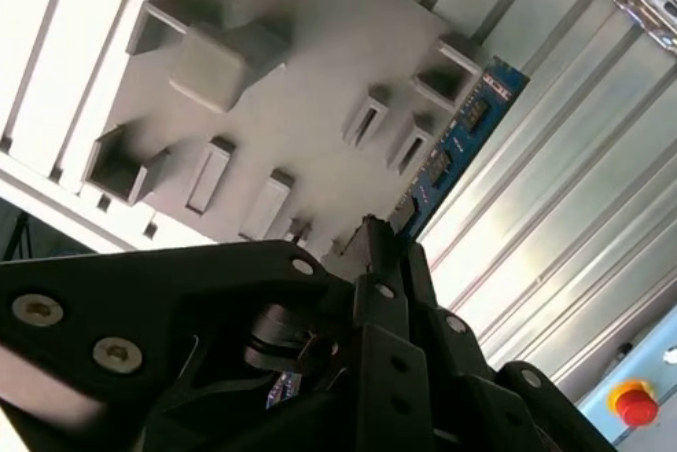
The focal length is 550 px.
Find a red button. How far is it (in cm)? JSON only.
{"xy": [635, 405], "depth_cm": 42.1}
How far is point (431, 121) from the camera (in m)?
0.370
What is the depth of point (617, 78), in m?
0.356
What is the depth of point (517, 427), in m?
0.095
